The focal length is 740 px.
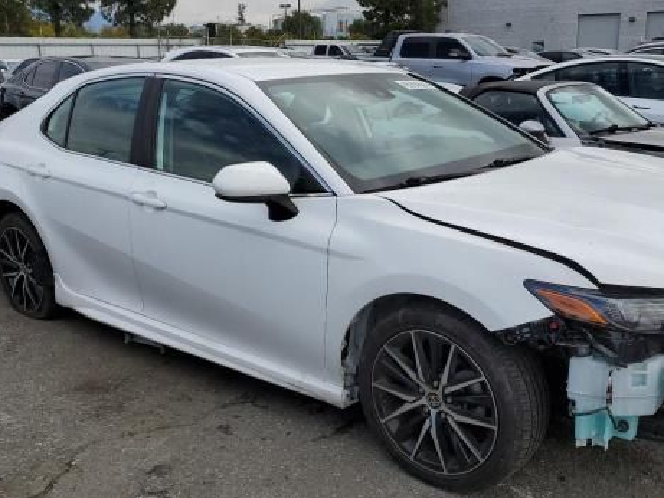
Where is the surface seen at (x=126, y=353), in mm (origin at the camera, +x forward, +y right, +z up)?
(4344, -1181, -601)

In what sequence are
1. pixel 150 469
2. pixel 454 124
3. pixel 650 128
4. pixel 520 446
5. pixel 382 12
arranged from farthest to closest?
1. pixel 382 12
2. pixel 650 128
3. pixel 454 124
4. pixel 150 469
5. pixel 520 446

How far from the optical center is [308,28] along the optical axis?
219 ft

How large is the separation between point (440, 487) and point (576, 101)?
16.4 feet

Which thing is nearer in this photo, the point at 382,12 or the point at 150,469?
the point at 150,469

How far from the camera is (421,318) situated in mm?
2732

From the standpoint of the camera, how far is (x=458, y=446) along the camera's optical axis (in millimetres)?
2796

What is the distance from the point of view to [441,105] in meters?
3.97

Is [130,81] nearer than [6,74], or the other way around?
[130,81]

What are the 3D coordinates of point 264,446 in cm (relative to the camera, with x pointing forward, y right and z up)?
(326, -29, -86)

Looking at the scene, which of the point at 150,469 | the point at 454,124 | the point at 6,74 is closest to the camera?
the point at 150,469

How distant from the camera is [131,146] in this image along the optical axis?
3.87 m

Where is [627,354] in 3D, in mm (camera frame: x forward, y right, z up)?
(2361, 961, -344)

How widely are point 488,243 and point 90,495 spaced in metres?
1.83

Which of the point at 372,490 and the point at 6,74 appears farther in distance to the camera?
the point at 6,74

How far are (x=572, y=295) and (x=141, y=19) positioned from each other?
5477 centimetres

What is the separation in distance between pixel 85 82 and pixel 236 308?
1.86 m

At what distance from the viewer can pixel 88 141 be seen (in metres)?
4.18

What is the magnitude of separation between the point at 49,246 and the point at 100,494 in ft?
6.16

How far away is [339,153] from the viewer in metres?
3.19

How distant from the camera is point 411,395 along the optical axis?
289 cm

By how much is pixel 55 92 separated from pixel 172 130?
127cm

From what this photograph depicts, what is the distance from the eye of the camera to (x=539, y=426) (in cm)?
262
